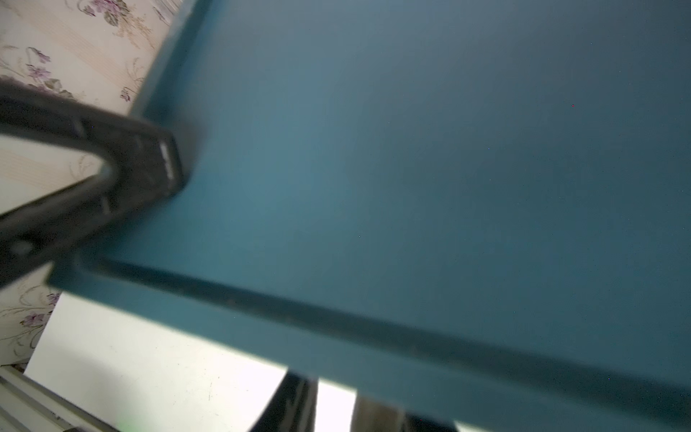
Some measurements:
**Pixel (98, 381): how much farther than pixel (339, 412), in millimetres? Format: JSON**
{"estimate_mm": 91}

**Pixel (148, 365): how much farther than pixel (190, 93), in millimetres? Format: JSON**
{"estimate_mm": 222}

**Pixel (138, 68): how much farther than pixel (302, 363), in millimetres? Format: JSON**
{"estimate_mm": 463}

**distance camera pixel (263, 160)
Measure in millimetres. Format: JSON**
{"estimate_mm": 76}

